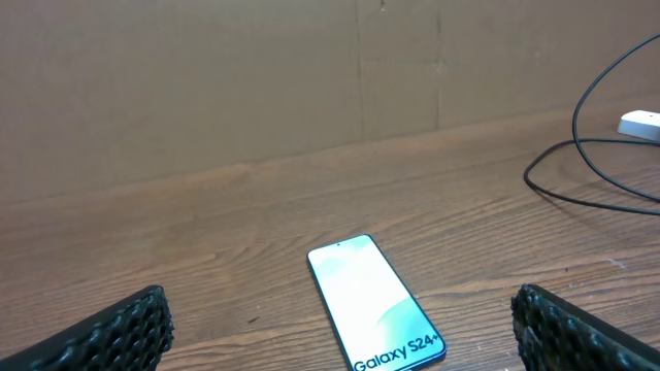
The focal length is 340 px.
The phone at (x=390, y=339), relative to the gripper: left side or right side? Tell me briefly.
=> Right, as far as I can tell.
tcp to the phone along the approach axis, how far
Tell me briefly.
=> 11.0 centimeters ahead.
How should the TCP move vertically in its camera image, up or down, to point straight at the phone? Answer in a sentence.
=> Camera frame says down.
